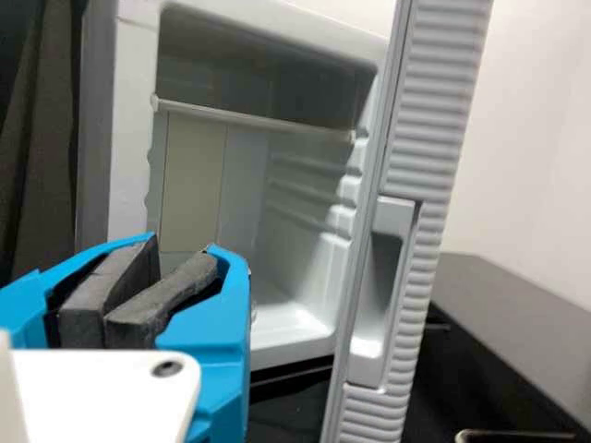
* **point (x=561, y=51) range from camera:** 85.2 centimeters.
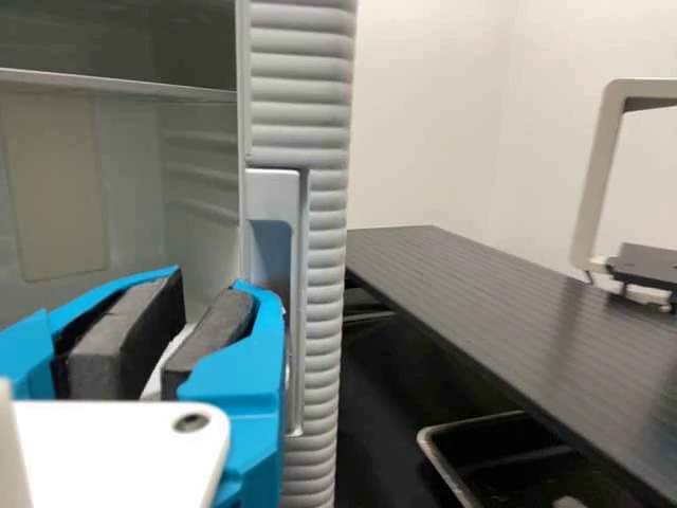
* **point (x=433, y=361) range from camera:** 56.7 centimeters.
